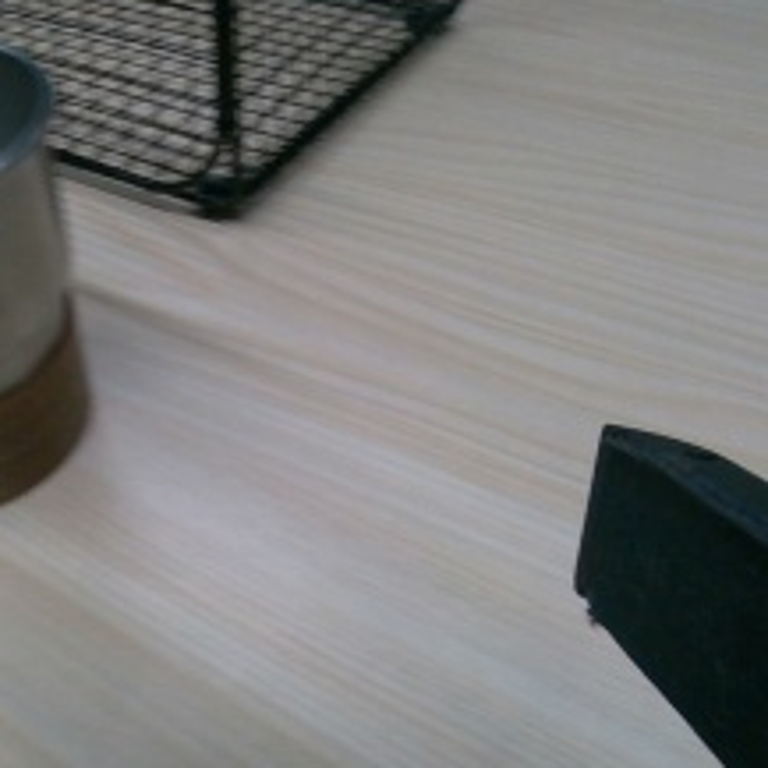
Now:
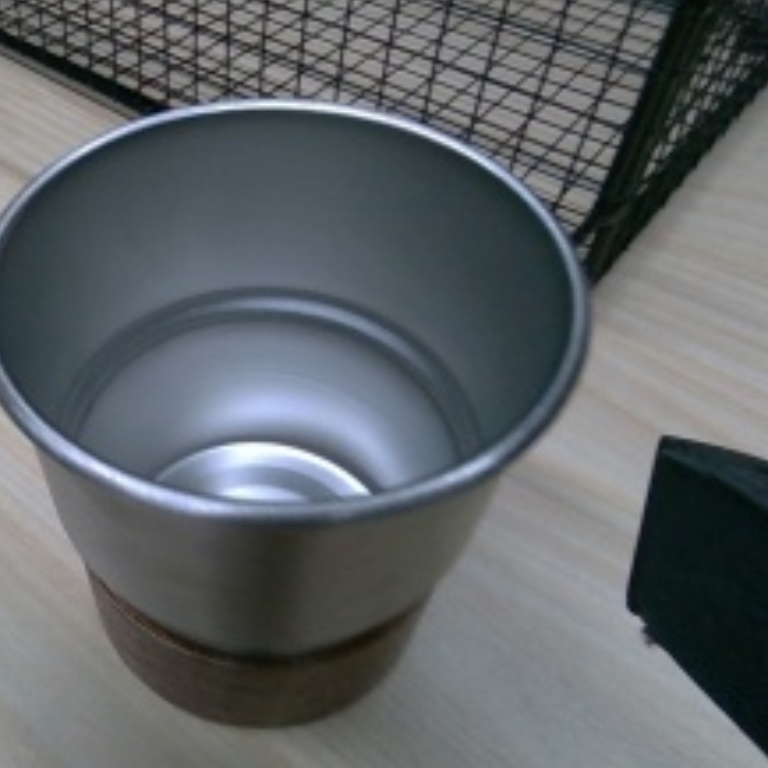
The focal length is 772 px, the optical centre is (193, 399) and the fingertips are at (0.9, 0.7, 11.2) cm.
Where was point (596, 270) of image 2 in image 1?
[244, 184]
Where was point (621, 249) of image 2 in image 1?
[270, 170]
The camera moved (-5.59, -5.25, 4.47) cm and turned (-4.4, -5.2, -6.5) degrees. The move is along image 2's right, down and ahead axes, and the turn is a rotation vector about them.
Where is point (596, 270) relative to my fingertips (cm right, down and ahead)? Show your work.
Same point in image 1: (244, 184)
Lens distortion: small
Without the rotation = (244, 184) rotated by (4.4, 5.2, 6.5) degrees = (346, 127)
Disparity in x = 346 - 596 = -250 px
Pixels from centre = 346 - 193 = 153 px
Depth = (focal length · move right - pixels from centre · move ahead) / disparity = (772 · (-5.59) - 153 · 4.47) / (-250) = (-4315.48 - 683.91) / (-250) = -4999.39 / (-250) = 20.0 cm
Right of the camera = (x - centre x) · depth / focal length = (596 - 193) · 20.0 / 772 = 10.4 cm
Down from the camera = (y - centre y) · depth / focal length = (270 - 399) · 20.0 / 772 = -3.3 cm
Offset = (right, down, depth) - fingertips = (10.4, -3.3, 20.0) - (0.9, 0.7, 11.2) = (9.5, -4.0, 8.8) cm
Between the fingers? no
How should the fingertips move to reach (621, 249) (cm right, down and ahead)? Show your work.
Same point in image 1: (270, 170)
Lens distortion: small
Without the rotation = (270, 170) rotated by (4.4, 5.2, 6.5) degrees = (375, 115)
Disparity in x = 375 - 621 = -246 px
Pixels from centre = 375 - 193 = 182 px
Depth = (focal length · move right - pixels from centre · move ahead) / disparity = (772 · (-5.59) - 182 · 4.47) / (-246) = (-4315.48 - 813.54) / (-246) = -5129.02 / (-246) = 20.8 cm
Right of the camera = (x - centre x) · depth / focal length = (621 - 193) · 20.8 / 772 = 11.5 cm
Down from the camera = (y - centre y) · depth / focal length = (249 - 399) · 20.8 / 772 = -4.0 cm
Offset = (right, down, depth) - fingertips = (11.5, -4.0, 20.8) - (0.9, 0.7, 11.2) = (10.6, -4.7, 9.6) cm
Between the fingers? no
